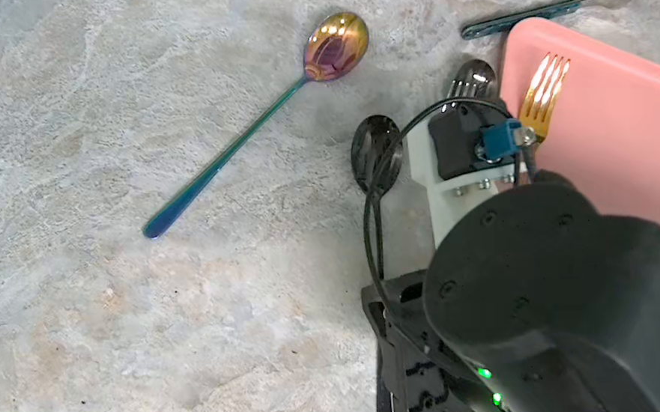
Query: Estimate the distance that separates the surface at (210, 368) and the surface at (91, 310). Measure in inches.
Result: approx. 3.2 in
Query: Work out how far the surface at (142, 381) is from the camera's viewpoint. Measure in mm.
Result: approx. 311 mm
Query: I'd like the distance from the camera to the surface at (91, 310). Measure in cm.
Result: approx. 31.2 cm
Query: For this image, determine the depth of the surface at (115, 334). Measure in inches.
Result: approx. 12.3 in
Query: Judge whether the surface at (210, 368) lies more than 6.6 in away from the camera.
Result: yes
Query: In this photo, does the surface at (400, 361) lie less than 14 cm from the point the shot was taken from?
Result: no
